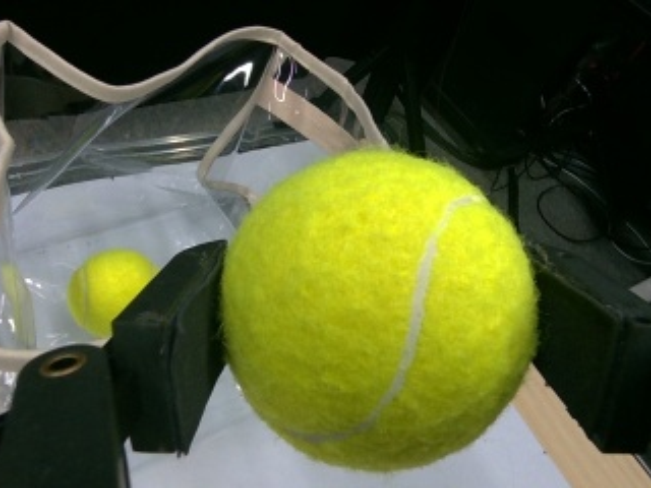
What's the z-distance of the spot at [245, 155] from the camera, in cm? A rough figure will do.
Maybe 49 centimetres.
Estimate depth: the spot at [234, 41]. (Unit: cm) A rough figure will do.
33 centimetres.
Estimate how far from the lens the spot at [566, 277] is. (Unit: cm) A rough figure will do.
I'd say 8 centimetres.
